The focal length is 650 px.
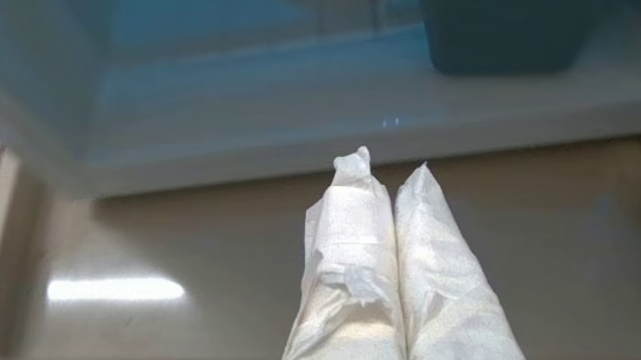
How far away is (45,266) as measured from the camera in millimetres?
413

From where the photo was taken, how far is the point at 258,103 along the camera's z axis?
1.223ft

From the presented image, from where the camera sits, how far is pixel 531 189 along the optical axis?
14.65 inches

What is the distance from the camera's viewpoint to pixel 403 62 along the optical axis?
1.196 ft

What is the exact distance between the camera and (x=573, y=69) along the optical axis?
0.34 metres

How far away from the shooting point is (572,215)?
0.36 metres

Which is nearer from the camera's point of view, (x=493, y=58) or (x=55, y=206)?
(x=493, y=58)

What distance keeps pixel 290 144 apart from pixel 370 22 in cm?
8.4

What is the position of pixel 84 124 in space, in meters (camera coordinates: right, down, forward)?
(-0.133, -0.031, 0.377)

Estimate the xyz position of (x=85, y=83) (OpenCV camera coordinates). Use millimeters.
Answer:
(-133, -53, 379)

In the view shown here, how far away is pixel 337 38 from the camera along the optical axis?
38.0 centimetres

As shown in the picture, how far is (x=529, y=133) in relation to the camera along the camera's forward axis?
353 mm

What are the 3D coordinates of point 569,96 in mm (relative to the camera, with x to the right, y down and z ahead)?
(127, -43, 339)

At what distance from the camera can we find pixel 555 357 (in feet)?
1.09

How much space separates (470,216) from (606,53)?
11.0 cm

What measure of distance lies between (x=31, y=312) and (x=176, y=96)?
0.532 feet

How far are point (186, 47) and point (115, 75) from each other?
0.04m

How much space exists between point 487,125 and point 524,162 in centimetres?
4.8

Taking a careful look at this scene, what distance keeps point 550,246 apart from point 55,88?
27.9cm
